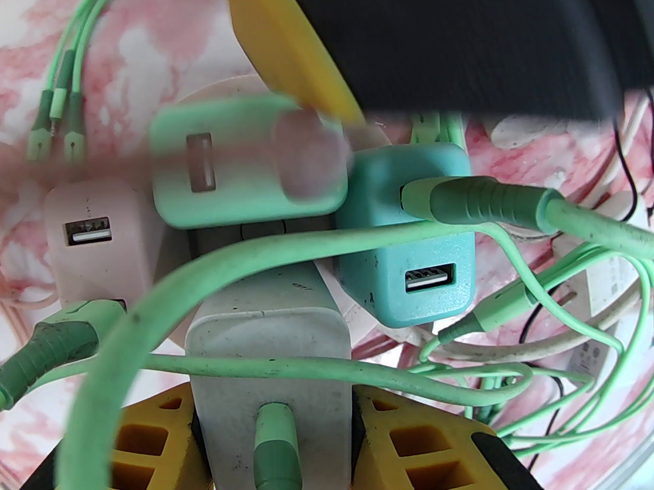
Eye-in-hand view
Within 20 mm, is the end effector aimed at the teal plug at (x=420, y=282)? True or false?
false
